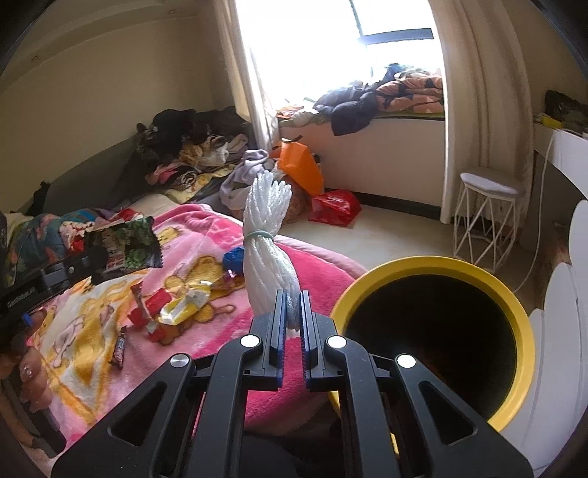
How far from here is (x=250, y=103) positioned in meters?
1.591

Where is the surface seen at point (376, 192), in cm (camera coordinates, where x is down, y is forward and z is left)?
(-35.0, 149.4, -58.7)

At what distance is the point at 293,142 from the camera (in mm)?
1474

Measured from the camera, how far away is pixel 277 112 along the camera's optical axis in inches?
69.07

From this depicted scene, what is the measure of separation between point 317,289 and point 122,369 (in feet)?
1.117

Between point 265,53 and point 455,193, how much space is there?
1843 millimetres

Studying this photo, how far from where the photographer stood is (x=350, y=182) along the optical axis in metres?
1.596

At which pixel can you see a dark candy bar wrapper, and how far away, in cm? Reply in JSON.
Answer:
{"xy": [120, 347], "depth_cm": 25.1}

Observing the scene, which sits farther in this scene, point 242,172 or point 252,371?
point 242,172

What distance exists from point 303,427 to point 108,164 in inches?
94.87

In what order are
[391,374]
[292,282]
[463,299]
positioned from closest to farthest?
1. [391,374]
2. [292,282]
3. [463,299]

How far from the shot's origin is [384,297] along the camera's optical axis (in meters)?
0.286

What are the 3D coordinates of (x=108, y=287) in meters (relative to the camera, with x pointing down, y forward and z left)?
(0.125, 0.449, 0.497)

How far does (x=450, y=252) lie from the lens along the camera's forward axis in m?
0.983

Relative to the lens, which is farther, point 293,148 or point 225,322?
point 293,148

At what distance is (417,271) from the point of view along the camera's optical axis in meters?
0.283

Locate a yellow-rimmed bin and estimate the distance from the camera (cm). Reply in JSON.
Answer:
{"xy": [433, 264], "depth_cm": 27.6}

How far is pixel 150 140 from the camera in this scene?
140.7cm

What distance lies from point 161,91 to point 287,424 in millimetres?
2820
